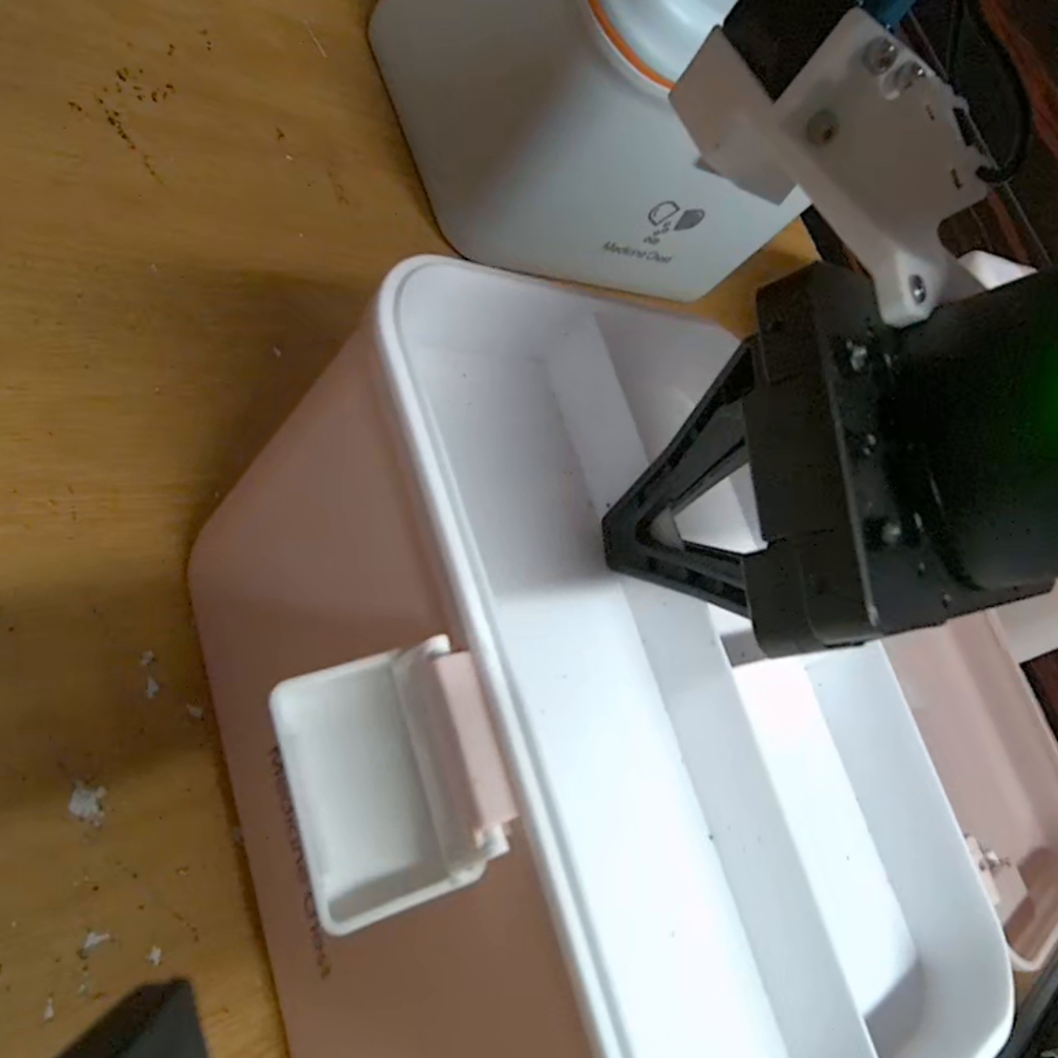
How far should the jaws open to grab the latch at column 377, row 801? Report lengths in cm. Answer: Around 3.8 cm across.
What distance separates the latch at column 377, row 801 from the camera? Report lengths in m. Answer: Maybe 0.172 m.
